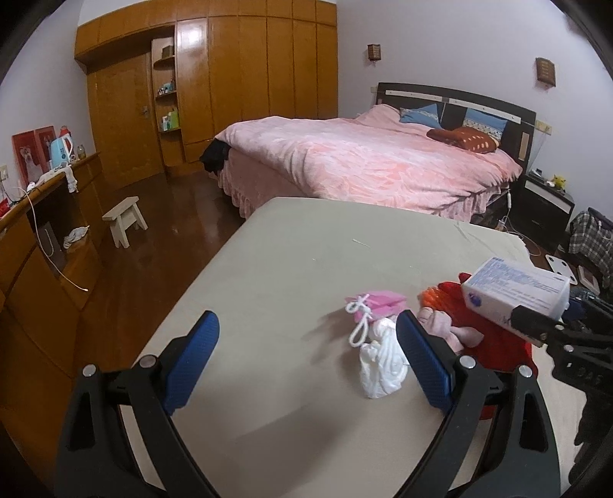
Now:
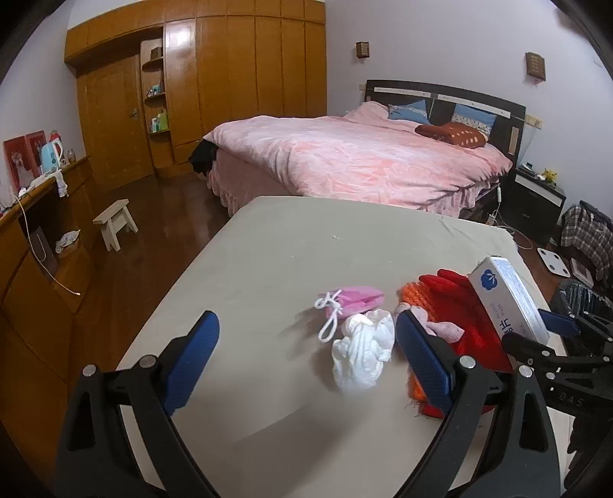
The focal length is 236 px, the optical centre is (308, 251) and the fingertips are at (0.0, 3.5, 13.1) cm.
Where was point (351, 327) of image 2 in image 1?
[380, 331]
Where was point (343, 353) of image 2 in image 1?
[372, 357]
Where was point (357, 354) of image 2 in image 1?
[387, 358]
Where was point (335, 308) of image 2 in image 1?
[366, 312]
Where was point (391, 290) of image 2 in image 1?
[413, 295]
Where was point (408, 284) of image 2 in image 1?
[429, 289]
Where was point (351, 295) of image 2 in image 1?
[378, 300]
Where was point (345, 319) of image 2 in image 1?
[372, 323]
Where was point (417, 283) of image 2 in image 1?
[438, 288]
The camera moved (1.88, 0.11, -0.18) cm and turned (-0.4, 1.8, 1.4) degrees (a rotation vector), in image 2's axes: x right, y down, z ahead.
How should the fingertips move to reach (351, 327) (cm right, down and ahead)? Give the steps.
Same point in image 1: (380, 331)
Lens distortion: too large to triangulate
Estimated depth ~ 18.3 cm
Right of the camera ~ 3.5 cm
Down from the camera ~ 6.2 cm
From the fingertips = (right, down, depth) - fingertips = (3.5, 6.2, 18.3) - (0.0, 3.5, 13.1) = (3.5, 2.7, 5.2) cm
Between the fingers? no
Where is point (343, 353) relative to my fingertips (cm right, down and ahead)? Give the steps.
Same point in image 1: (372, 357)
Lens distortion: too large to triangulate
Estimated depth ~ 16.8 cm
Right of the camera ~ 2.7 cm
Down from the camera ~ 7.9 cm
From the fingertips = (right, down, depth) - fingertips = (2.7, 7.9, 16.8) - (0.0, 3.5, 13.1) = (2.7, 4.4, 3.7) cm
Between the fingers? no
